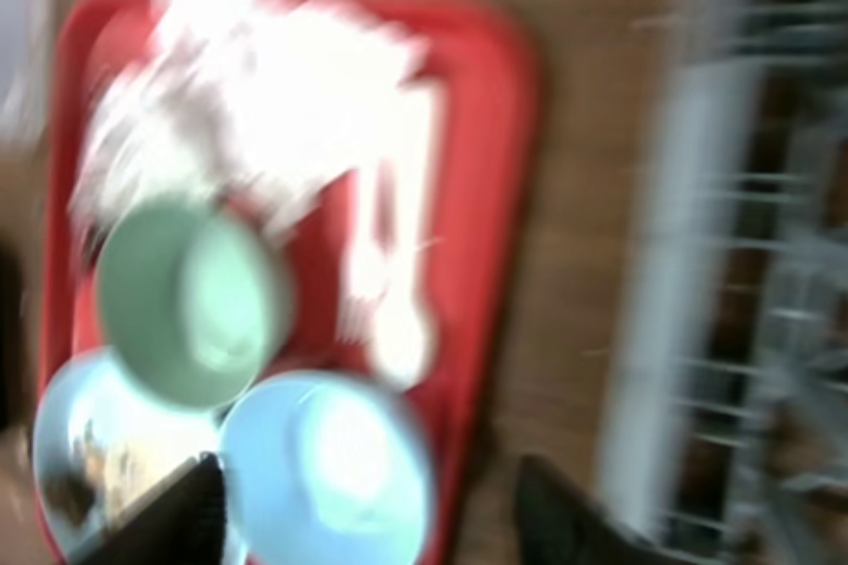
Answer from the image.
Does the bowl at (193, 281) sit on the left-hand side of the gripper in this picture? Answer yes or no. yes
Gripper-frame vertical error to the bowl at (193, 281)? 3.7in down.
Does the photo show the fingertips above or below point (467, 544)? Above.
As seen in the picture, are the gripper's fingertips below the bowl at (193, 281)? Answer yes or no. Yes.
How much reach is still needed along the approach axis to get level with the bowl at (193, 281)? 10.2in forward.
